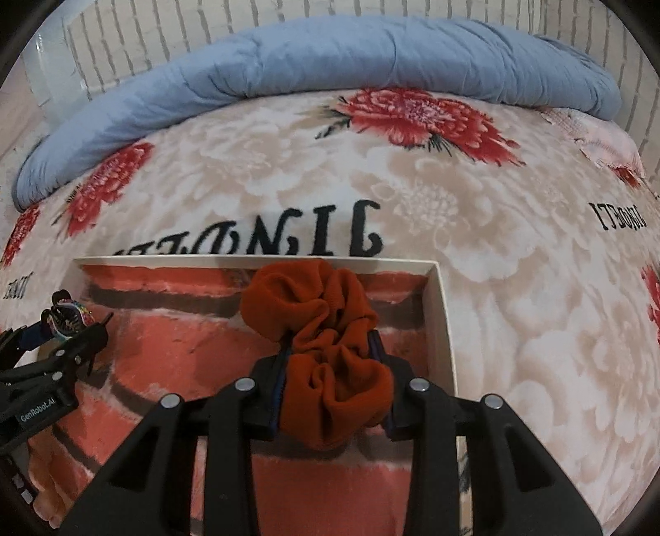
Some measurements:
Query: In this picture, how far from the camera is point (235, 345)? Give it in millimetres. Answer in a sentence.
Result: Point (235, 345) sits about 146 mm away.
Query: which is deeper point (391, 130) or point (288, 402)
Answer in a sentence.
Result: Point (391, 130) is further away.
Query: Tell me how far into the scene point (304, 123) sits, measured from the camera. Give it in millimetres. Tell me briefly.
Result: Estimated at 302 mm.
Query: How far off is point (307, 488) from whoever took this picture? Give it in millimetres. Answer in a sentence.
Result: I'd say 98 mm.
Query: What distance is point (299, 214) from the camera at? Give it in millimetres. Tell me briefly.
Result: Somewhere near 202 mm.
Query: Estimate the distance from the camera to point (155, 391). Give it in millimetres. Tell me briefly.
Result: Somewhere near 126 mm.
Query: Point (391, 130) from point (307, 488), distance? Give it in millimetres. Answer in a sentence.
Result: That's roughly 351 mm.
